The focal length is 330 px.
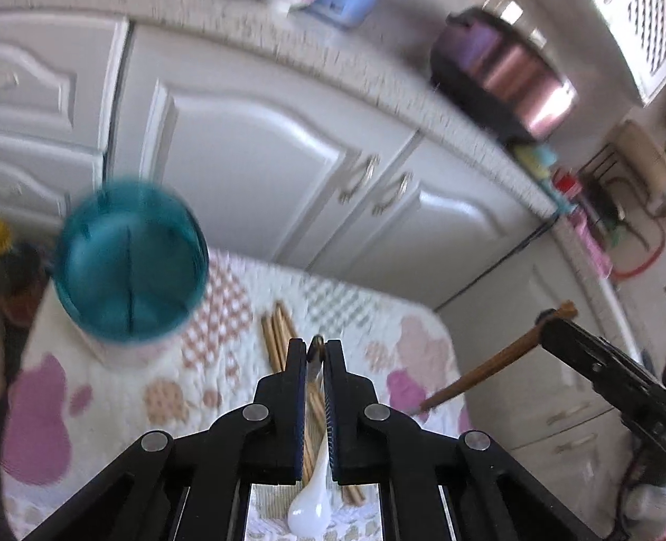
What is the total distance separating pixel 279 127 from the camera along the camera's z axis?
0.44 m

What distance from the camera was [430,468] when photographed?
0.06m

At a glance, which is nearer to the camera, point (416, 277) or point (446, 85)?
point (446, 85)

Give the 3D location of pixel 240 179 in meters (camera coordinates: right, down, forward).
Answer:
(-0.150, -0.148, 0.502)

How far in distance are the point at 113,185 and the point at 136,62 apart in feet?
0.83

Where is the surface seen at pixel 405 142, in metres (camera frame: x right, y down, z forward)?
(0.117, -0.201, 0.478)

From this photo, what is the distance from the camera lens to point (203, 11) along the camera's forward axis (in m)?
0.26

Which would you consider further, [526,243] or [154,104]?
[526,243]

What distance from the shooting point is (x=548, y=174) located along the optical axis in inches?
27.01

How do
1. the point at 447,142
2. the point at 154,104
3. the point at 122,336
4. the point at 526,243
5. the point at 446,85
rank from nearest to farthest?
the point at 122,336, the point at 154,104, the point at 447,142, the point at 446,85, the point at 526,243

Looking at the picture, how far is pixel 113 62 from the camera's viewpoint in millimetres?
283

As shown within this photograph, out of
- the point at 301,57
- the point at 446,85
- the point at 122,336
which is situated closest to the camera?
the point at 122,336

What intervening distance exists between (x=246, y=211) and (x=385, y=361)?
1.135 ft

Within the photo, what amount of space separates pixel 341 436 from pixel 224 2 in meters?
0.44

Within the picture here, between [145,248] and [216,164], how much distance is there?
0.896 feet

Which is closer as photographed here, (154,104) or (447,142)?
(154,104)

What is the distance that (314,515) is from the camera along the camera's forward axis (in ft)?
0.86

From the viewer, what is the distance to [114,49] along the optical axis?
0.27 meters

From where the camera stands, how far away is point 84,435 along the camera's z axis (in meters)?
0.20

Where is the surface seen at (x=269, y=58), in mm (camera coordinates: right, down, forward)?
(-76, -268, 342)

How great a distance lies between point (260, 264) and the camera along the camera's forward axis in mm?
418

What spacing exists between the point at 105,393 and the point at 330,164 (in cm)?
44.4

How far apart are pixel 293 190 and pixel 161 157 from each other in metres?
0.23
